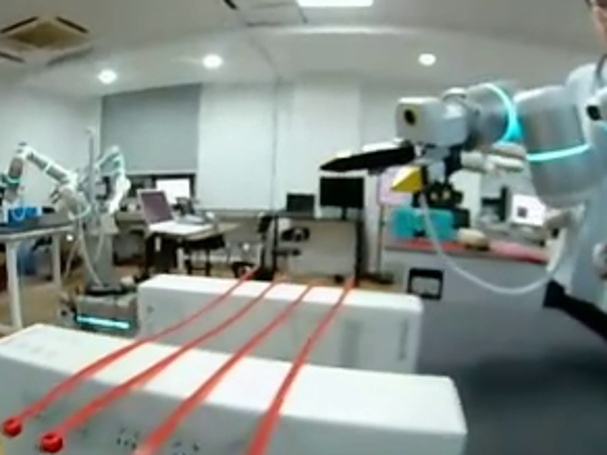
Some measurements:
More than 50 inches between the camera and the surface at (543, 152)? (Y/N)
N.
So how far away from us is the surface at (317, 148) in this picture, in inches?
Around 198.0 inches.
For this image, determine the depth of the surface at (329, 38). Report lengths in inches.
Around 153.9 inches.
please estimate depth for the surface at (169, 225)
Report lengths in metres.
Around 2.624 metres.
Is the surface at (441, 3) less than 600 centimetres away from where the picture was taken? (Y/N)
Y.
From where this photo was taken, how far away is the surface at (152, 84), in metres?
Around 5.164 metres.
